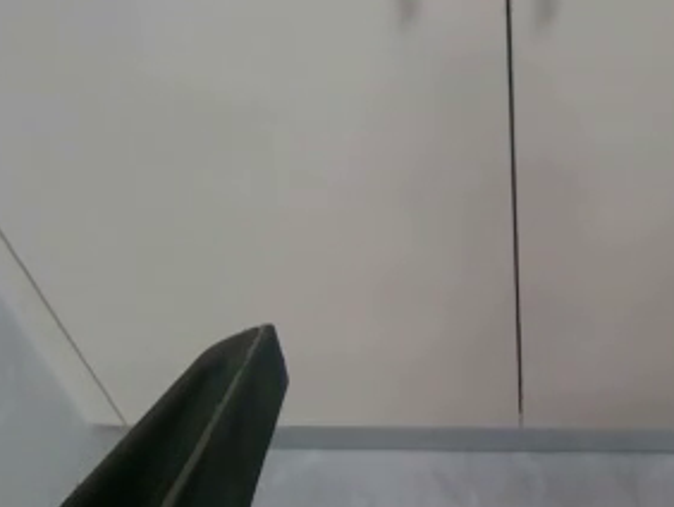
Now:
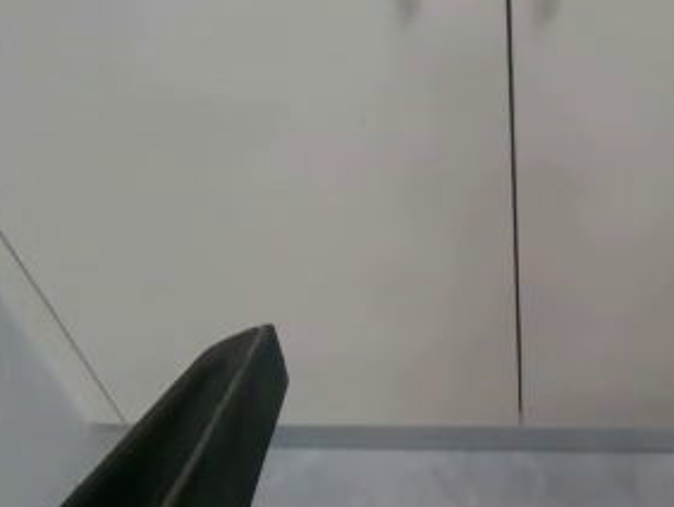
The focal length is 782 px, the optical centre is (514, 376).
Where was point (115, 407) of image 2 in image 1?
[116, 408]
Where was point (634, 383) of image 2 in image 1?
[634, 384]
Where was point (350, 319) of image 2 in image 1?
[350, 320]
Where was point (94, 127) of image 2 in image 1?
[95, 130]
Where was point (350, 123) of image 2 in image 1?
[350, 125]
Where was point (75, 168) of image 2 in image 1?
[76, 170]
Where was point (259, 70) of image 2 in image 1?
[260, 72]
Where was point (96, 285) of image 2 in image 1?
[97, 287]
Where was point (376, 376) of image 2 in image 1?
[376, 377]
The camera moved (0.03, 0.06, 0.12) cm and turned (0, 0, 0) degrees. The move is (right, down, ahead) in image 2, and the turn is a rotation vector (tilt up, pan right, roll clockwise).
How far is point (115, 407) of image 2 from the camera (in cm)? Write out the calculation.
In image 1: (116, 408)
Lens distortion: small
Without the rotation = (116, 408) rotated by (0, 0, 0) degrees = (116, 408)
Disparity in x = 116 - 115 = 1 px, too small to triangulate
Depth by eye ~ 71.7 cm
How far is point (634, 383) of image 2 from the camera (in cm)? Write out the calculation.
In image 1: (634, 384)
Lens distortion: small
Without the rotation = (634, 384) rotated by (0, 0, 0) degrees = (634, 384)
Disparity in y = 384 - 383 = 1 px, too small to triangulate
Depth by eye ~ 69.8 cm
